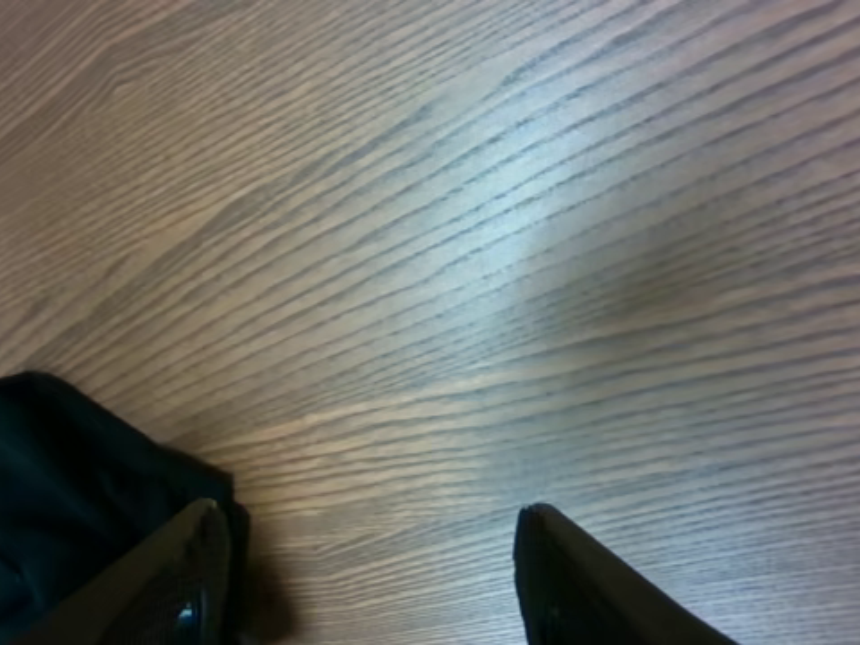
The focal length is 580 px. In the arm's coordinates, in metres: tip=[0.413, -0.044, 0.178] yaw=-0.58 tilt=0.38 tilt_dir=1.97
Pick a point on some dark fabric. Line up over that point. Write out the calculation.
Dark fabric: at (65, 490)
Spot straight below the gripper: (497, 311)
Error right in the picture ~ -0.240 m
Error up in the picture ~ -0.118 m
Picture right, in the arm's axes = (cos(yaw), sin(yaw)) = (cos(-0.58), sin(-0.58)) = (0.836, -0.548)
Picture up, in the arm's axes = (-sin(yaw), cos(yaw)) = (0.548, 0.836)
Move = error right * picture right + error up * picture up = -0.240 * (0.836, -0.548) + (-0.118) * (0.548, 0.836) = (-0.265, 0.033) m
Goal = tip + move = (0.413, -0.044) + (-0.265, 0.033) = (0.148, -0.011) m
Length of the move = sqrt((-0.265)**2 + 0.033**2) = 0.267 m
Already lined up (within 0.02 m)? 0.267 >= 0.02, so no
